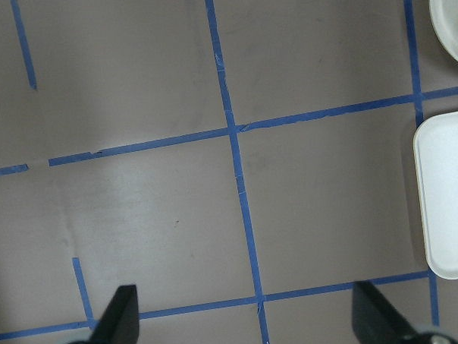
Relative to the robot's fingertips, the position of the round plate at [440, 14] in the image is higher.
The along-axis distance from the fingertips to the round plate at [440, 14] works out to 283mm.
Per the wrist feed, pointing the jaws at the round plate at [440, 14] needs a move up.
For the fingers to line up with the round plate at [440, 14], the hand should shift 254mm right.
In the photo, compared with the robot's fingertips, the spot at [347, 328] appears lower.
